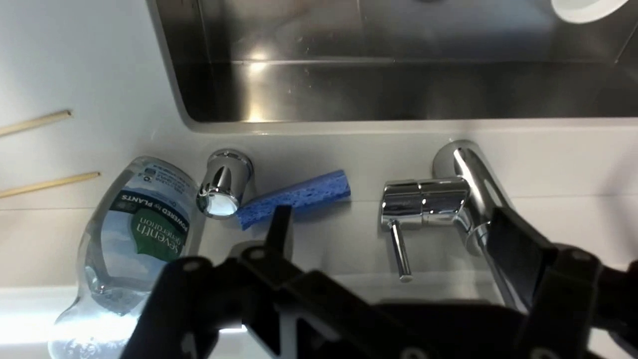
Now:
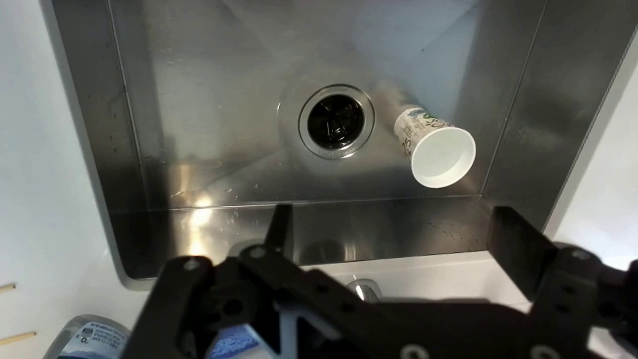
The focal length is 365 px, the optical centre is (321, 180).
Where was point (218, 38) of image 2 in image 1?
out of view
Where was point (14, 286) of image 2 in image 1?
[69, 113]
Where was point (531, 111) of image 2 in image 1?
out of view
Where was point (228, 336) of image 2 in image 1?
[303, 186]
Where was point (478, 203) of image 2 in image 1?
[612, 70]
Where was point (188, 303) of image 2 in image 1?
on the gripper
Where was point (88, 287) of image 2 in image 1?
[147, 122]
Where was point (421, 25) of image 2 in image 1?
out of view
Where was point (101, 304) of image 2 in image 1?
[163, 145]
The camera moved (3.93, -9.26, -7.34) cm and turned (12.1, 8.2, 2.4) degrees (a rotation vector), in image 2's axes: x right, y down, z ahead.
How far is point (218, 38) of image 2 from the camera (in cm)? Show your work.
Match in image 1: out of view, so can't triangulate
Depth: about 46.4 cm
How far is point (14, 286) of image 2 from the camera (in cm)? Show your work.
Match in image 1: (69, 113)
Lens distortion: small
Corrected for the turn = (69, 113) rotated by (-12.1, -8.2, -2.4) degrees = (-14, 200)
Parallax in y = 200 - 286 = -86 px
Pixels from centre = 200 - 180 = 20 px
Depth = (focal length * move down - pixels from centre * move ahead) / parallax = (365 * (-9.26) - 20 * (-7.34)) / (-86) = (-3379.9 - (-146.8)) / (-86) = -3233.1 / (-86) = 37.6 cm
